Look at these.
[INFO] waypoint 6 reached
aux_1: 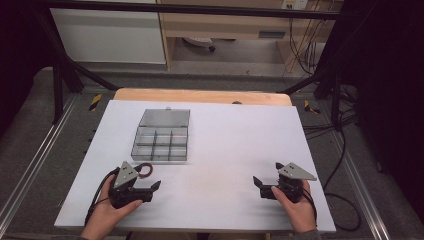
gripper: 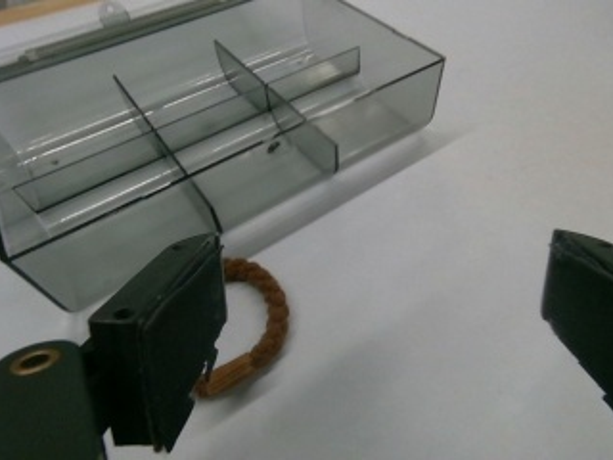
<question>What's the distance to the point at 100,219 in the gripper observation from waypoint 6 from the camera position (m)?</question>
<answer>0.136</answer>
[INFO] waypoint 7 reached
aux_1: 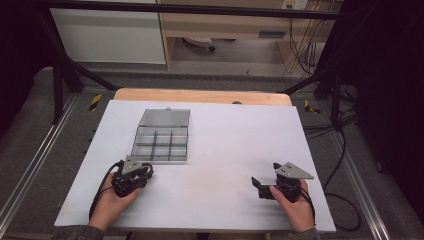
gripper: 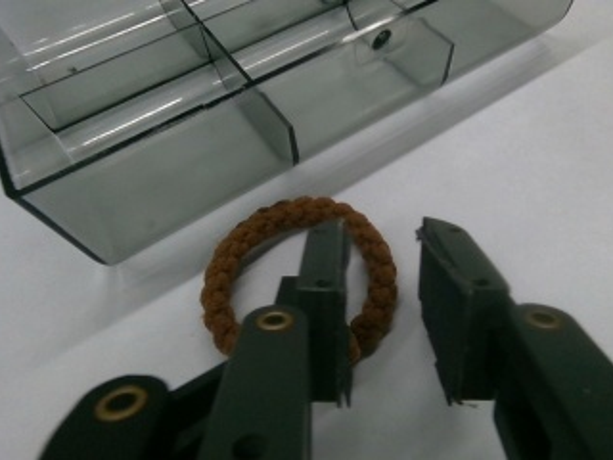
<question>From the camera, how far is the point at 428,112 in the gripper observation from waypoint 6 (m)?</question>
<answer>0.200</answer>
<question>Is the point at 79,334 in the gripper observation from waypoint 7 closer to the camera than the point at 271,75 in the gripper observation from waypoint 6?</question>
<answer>yes</answer>
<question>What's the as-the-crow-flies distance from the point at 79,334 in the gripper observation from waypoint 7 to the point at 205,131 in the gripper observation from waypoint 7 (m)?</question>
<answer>0.069</answer>
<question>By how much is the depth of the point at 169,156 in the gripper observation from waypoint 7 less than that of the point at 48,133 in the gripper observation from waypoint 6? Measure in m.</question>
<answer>0.132</answer>
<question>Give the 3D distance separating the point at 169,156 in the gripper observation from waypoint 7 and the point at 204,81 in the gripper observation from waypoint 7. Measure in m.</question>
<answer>0.073</answer>
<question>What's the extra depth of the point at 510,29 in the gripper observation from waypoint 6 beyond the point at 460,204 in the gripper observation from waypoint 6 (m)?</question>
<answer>0.095</answer>
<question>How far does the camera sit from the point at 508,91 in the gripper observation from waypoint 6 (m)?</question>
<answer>0.237</answer>
